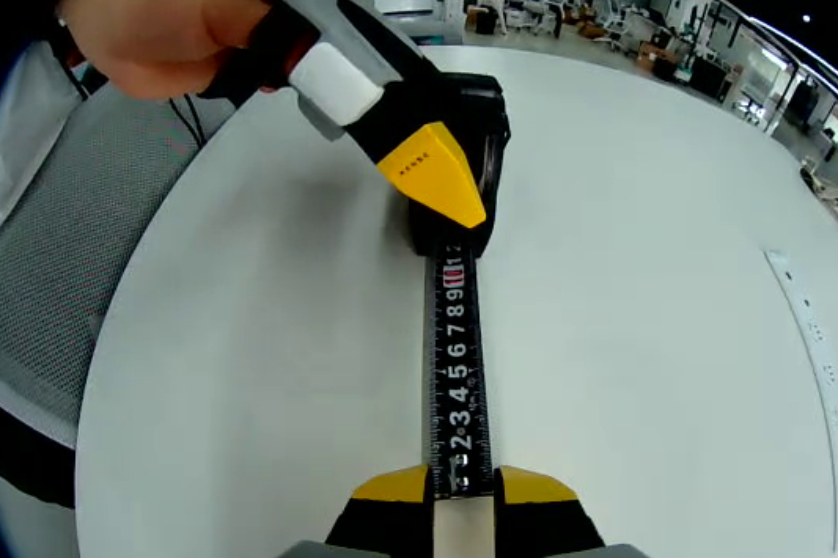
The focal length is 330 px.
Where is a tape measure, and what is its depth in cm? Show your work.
Pixel: (458, 409)
Edges: (428, 372), (483, 368)
Apparent span = √((483 − 428)² + (372 − 368)²) = 55 px
Actual span ≈ 2.2 cm
Depth = focal length × actual span / apparent span = 330 × 2.2 / 55 = 13.2 cm
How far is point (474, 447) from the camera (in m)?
0.115
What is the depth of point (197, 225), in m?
0.191
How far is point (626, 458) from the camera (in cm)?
13.3
